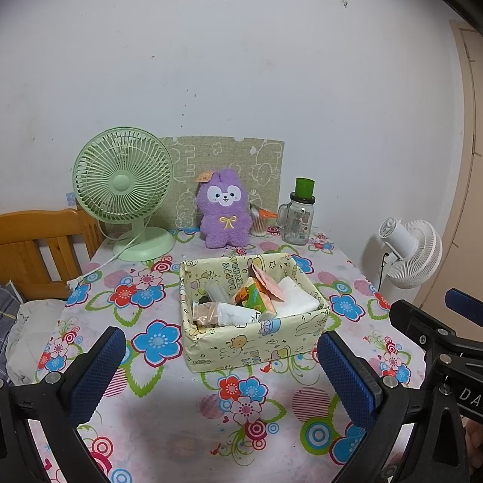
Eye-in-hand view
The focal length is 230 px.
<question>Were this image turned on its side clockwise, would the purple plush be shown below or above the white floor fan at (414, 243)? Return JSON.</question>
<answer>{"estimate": "above"}</answer>
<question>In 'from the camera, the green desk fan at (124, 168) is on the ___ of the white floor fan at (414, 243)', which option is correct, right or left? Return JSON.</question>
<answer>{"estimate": "left"}</answer>
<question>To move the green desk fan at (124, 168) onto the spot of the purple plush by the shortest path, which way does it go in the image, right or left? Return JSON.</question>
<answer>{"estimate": "right"}</answer>
